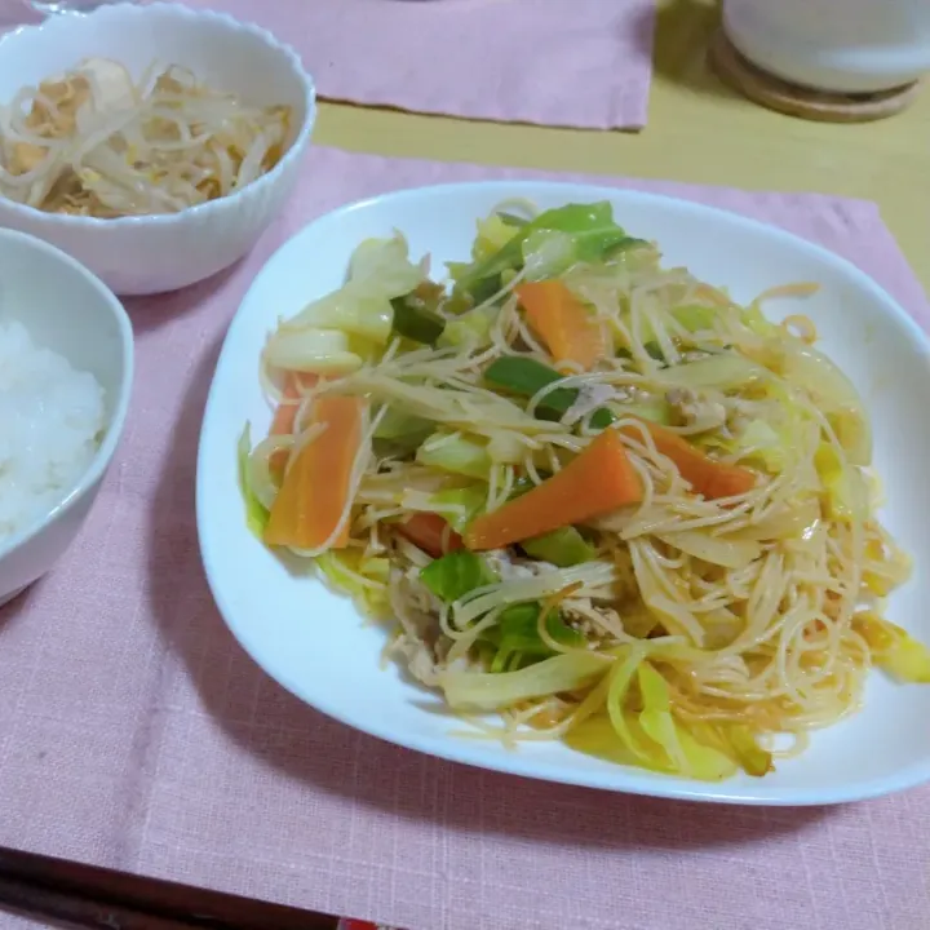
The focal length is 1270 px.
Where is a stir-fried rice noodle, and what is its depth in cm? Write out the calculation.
Position in the image: (652, 566)
Edge pixels: (286, 323), (921, 680)
Apparent size = √((921 − 286)² + (680 − 323)²) = 728 px
Real size ≈ 20.4 cm
Distance from the camera = focal length × real size / apparent size = 1270 × 20.4 / 728 = 35.6 cm
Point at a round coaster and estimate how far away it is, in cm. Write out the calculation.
Position in the image: (802, 96)
Edge pixels: (712, 65), (903, 109)
Apparent size = √((903 − 712)² + (109 − 65)²) = 196 px
Real size ≈ 8.2 cm
Distance from the camera = focal length × real size / apparent size = 1270 × 8.2 / 196 = 53.1 cm
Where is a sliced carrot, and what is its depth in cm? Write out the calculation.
Position in the image: (563, 497)
Edge pixels: (466, 545), (630, 463)
Apparent size = √((630 − 466)² + (545 − 463)²) = 183 px
Real size ≈ 5.0 cm
Distance from the camera = focal length × real size / apparent size = 1270 × 5.0 / 183 = 34.7 cm
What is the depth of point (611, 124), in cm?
52.1
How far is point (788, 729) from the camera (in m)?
0.330
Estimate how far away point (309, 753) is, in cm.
33.2
